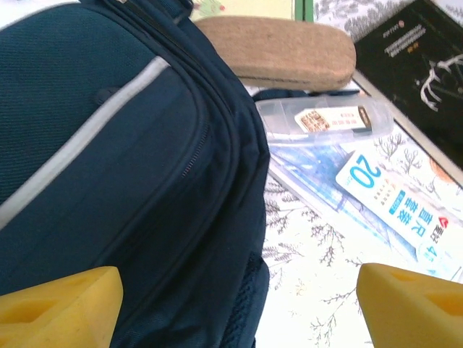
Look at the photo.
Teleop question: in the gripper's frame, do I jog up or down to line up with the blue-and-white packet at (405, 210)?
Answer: down
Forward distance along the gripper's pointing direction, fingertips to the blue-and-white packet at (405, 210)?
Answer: 14.5 cm
